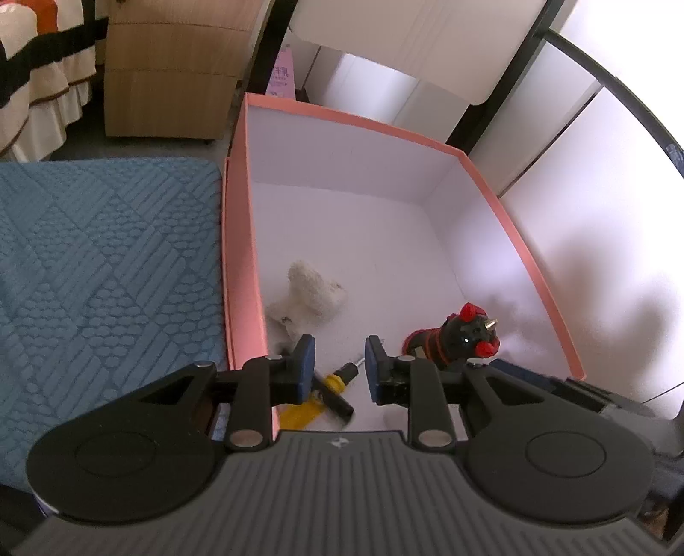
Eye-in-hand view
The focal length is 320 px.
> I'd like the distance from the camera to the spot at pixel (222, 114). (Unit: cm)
86.4
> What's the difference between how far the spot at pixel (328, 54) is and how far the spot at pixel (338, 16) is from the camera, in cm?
79.6
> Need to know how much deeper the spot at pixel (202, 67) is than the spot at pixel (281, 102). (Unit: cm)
40.4
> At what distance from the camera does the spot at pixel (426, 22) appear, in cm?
27.6
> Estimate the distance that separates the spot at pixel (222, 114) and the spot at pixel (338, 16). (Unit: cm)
74.6
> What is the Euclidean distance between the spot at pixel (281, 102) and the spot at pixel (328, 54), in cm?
100.7
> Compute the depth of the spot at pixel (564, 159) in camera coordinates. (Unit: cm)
32.7
